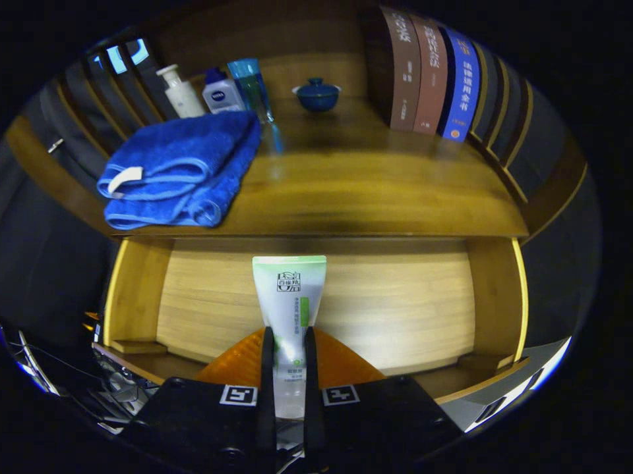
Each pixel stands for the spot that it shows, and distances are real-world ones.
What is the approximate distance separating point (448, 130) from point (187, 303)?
0.476 m

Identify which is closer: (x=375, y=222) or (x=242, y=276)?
(x=375, y=222)

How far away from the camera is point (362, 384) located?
62 millimetres

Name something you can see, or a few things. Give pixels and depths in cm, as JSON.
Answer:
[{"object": "blue lidded cup", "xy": [317, 94], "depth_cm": 25.0}, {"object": "open drawer", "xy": [326, 311], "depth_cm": 24.8}, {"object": "folded blue towel", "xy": [178, 171], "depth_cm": 16.5}, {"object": "countertop", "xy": [366, 191], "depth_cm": 20.3}]

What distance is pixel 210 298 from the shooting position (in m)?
0.257

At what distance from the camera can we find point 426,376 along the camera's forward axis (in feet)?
0.615

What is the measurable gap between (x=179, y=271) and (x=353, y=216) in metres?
0.269

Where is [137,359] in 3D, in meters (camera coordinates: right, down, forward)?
(-0.210, 0.169, 0.148)

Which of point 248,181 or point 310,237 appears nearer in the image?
point 310,237

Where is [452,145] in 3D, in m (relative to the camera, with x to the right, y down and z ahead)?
(0.207, -0.157, 0.246)

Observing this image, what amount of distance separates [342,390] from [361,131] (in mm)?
310

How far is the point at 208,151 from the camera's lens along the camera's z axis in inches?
6.51

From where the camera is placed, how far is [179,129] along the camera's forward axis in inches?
7.59

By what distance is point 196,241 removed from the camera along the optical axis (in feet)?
0.984

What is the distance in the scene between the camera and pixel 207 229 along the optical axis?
18.9cm

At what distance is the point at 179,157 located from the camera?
0.161 m

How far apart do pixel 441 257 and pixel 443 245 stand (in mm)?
24

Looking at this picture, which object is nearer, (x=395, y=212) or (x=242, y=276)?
(x=395, y=212)
